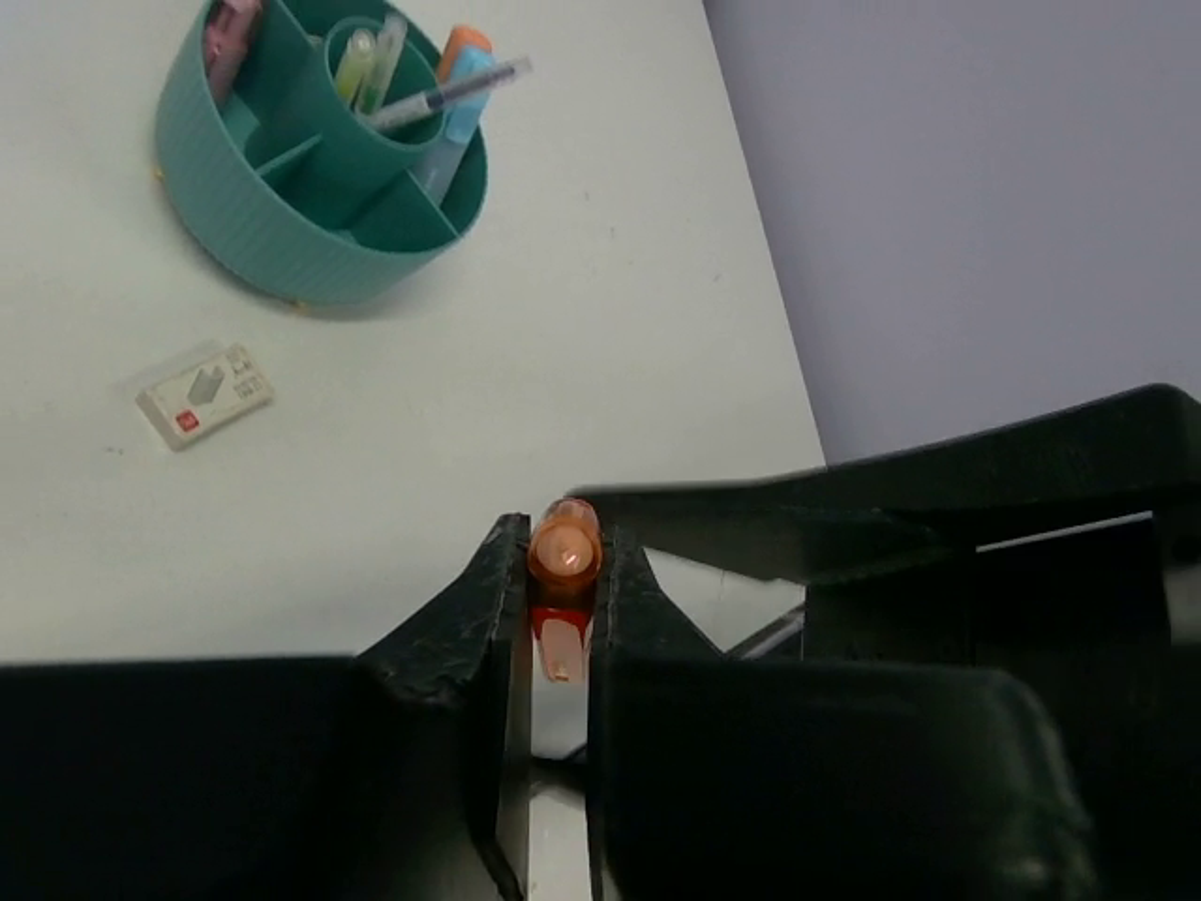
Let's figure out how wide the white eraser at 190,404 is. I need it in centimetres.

3.1 centimetres.

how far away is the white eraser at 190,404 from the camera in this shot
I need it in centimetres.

34.4 centimetres.

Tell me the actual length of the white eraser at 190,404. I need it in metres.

0.054 metres.

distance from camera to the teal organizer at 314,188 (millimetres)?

360 millimetres.

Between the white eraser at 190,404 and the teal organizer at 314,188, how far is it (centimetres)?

12.0 centimetres.

